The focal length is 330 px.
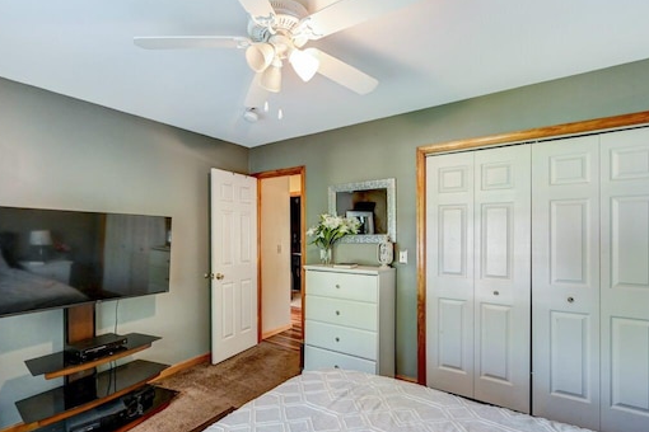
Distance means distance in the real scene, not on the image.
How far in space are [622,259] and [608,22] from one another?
4.66 ft

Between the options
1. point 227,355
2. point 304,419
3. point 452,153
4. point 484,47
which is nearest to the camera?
point 304,419

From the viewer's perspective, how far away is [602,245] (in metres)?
2.26

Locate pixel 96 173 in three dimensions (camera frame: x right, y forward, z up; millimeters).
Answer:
(-1890, 2603, 345)

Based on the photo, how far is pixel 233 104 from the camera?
271 centimetres

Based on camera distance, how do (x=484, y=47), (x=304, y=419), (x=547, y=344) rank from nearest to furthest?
(x=304, y=419)
(x=484, y=47)
(x=547, y=344)

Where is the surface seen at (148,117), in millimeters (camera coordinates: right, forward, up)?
(-1627, 2958, 897)

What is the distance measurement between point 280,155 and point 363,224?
1324mm

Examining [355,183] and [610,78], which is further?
[355,183]

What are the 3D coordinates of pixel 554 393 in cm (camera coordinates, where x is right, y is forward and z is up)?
(162, 234, -127)

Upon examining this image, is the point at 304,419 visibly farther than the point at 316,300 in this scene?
No

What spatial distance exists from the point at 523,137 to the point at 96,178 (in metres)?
3.35

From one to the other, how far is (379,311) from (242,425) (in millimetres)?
1659

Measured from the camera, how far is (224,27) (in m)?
1.71

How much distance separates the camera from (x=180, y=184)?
10.7 feet

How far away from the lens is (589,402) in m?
2.23

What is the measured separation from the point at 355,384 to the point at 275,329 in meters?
3.07

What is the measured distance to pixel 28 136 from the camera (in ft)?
7.35

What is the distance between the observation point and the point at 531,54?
6.84 feet

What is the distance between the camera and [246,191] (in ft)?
12.5

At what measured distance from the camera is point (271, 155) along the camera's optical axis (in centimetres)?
388

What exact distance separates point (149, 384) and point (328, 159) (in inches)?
107

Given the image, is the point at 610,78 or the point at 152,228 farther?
the point at 152,228
